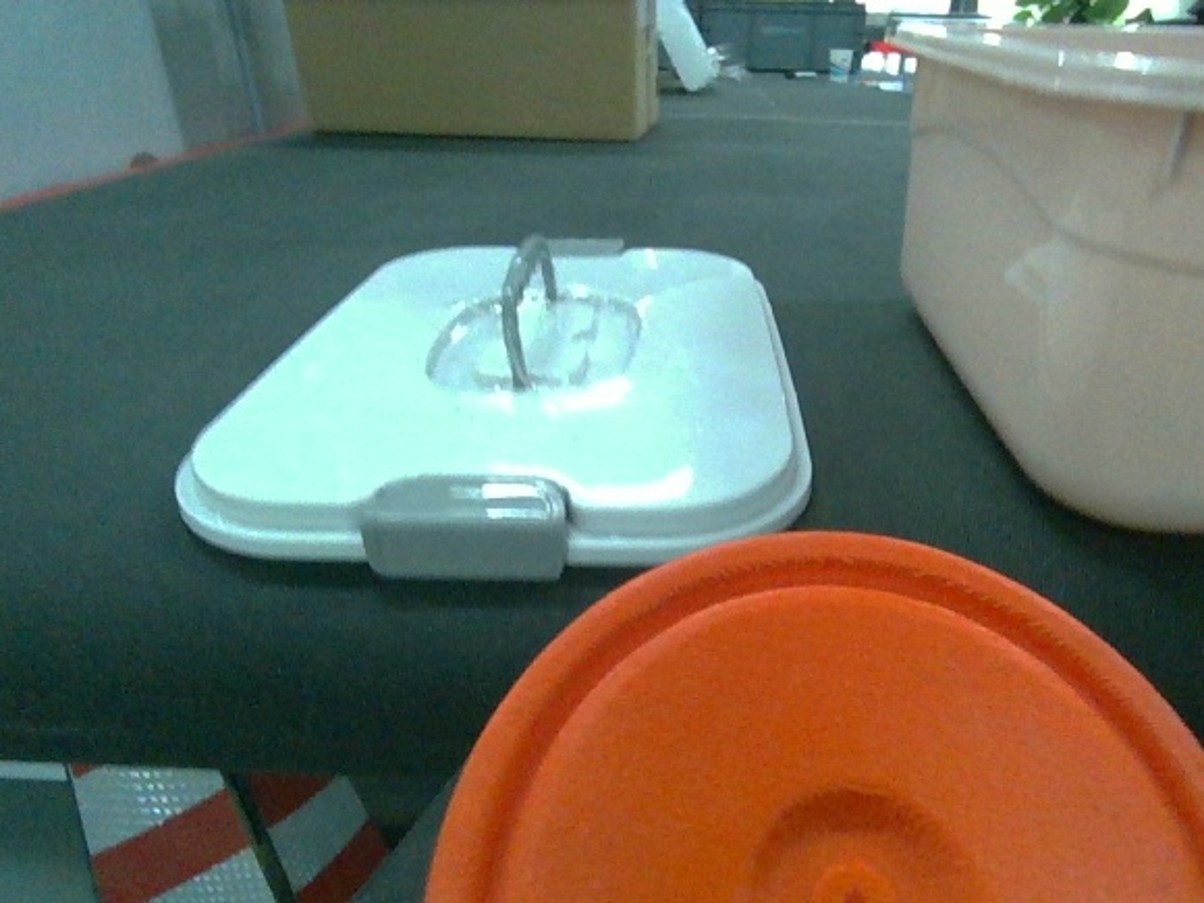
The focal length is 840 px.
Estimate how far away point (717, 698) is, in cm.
7.4
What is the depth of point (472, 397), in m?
0.367
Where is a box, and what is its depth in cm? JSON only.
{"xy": [1117, 208], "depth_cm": 23.6}
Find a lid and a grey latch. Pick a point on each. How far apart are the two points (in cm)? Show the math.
Lid: at (864, 835), depth ~ 7.3 cm
Grey latch: at (426, 528), depth ~ 28.1 cm
Difference in the image plane ~ 10.5 cm
Depth difference = 28.1 - 7.3 = 20.8 cm
Total distance = sqrt(difference in the image plane**2 + depth difference**2) = sqrt(10.5**2 + 20.8**2) = 23.3 cm
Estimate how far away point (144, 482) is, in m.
0.333
